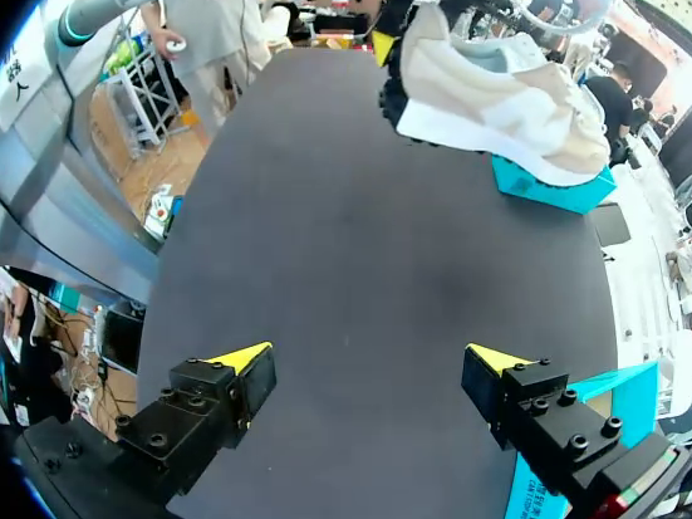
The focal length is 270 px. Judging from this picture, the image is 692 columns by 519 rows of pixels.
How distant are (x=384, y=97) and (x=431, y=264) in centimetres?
27.9

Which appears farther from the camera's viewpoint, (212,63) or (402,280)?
(212,63)

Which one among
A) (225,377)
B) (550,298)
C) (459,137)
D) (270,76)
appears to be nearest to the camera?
(225,377)

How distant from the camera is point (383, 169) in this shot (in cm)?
48.5

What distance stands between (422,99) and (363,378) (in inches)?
13.43

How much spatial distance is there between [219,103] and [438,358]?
118.1cm

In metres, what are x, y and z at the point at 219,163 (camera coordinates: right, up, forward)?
(-0.270, 0.196, 0.484)

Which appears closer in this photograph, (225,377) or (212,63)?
(225,377)

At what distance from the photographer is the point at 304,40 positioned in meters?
2.147

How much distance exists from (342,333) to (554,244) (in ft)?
1.557

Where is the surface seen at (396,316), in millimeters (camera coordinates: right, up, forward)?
(73, -84, 379)

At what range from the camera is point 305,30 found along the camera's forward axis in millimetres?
2064

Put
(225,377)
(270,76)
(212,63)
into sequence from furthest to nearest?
1. (212,63)
2. (270,76)
3. (225,377)

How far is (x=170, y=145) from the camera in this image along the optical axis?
1.532 meters

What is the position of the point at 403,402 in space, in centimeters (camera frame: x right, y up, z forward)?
(7.8, -20.4, 32.9)

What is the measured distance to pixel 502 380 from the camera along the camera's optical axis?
7.0 cm

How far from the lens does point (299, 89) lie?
1.941 feet

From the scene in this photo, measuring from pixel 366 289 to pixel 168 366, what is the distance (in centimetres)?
34.9

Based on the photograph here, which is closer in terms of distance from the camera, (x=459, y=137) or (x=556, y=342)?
(x=459, y=137)

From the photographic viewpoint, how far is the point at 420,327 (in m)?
0.372

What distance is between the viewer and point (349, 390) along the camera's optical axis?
33.6cm

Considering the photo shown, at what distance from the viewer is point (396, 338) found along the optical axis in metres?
0.366

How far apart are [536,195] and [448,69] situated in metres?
0.460
